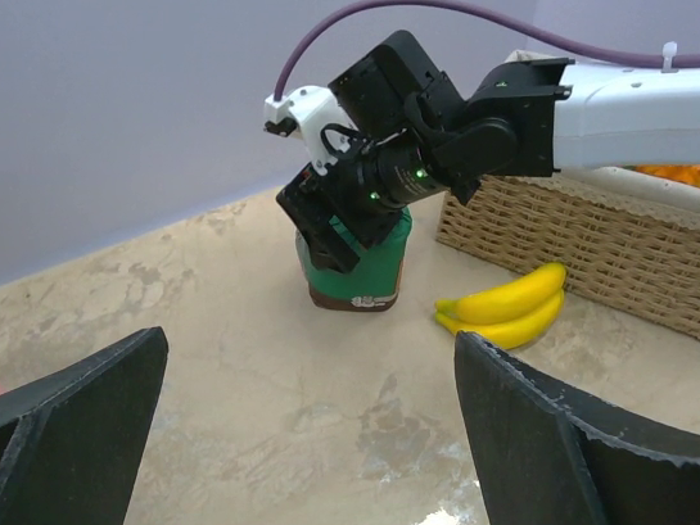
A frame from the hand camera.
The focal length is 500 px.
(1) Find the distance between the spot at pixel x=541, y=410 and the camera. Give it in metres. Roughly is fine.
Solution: 0.09 metres
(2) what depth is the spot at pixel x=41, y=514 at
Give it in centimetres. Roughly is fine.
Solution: 8 centimetres
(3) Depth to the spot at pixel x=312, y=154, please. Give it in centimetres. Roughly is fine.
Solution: 44 centimetres
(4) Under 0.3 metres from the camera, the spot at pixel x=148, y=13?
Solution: No
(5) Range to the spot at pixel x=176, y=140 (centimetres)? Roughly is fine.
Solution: 65 centimetres
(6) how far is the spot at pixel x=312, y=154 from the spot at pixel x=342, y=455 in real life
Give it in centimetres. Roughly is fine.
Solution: 28 centimetres
